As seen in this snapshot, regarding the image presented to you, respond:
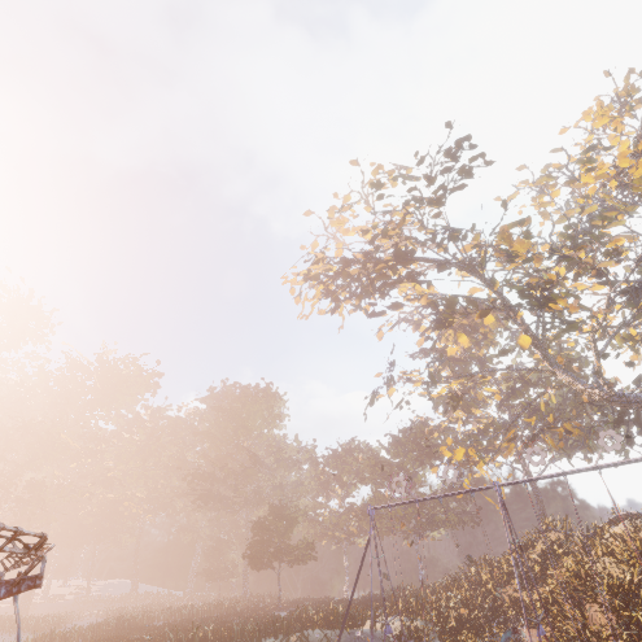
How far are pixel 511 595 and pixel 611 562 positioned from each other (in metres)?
7.78

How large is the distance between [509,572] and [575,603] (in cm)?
766

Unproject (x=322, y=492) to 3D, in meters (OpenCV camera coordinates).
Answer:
(0.11, 24.34, 60.59)

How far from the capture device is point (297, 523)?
41.7 meters

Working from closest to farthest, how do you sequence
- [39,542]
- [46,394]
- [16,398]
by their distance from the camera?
[39,542]
[16,398]
[46,394]

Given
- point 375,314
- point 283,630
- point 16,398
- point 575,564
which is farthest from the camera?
point 16,398

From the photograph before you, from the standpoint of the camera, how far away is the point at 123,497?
71590 mm

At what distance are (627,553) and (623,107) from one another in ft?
111

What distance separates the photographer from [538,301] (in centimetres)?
2211

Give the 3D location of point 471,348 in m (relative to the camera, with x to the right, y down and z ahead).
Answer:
(20.02, 3.54, 56.16)

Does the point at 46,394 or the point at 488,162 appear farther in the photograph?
the point at 46,394

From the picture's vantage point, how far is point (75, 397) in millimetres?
63194

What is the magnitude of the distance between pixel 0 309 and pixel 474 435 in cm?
6565

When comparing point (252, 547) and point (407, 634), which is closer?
point (407, 634)

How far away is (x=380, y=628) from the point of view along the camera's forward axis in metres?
23.5

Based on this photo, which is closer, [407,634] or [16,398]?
[407,634]

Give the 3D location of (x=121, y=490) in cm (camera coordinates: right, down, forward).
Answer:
(-2974, 2514, 6228)

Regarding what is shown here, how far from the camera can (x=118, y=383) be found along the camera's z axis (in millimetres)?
64056

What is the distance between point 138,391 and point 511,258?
208ft

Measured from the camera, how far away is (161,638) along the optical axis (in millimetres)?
24820

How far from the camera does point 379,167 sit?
25.5m

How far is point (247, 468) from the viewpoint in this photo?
2083 inches

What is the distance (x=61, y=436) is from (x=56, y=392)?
33.1 ft
